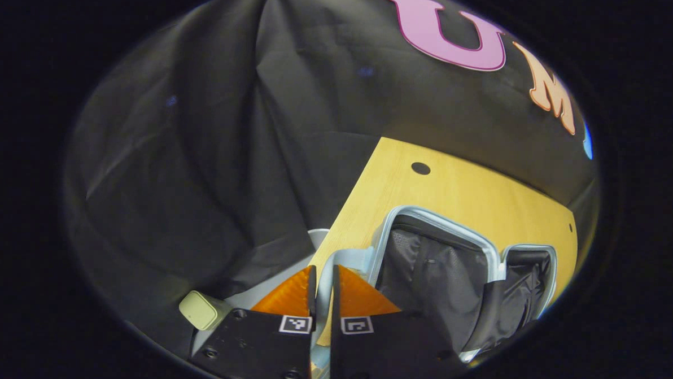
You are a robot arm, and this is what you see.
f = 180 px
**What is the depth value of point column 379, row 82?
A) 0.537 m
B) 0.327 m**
B) 0.327 m

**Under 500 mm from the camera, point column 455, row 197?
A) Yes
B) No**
A) Yes

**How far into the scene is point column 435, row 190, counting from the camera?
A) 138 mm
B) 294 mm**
B) 294 mm

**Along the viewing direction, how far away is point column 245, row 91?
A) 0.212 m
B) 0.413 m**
B) 0.413 m

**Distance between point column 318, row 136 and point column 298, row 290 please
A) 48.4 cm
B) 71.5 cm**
A) 48.4 cm

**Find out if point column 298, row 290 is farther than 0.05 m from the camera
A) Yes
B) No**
A) Yes

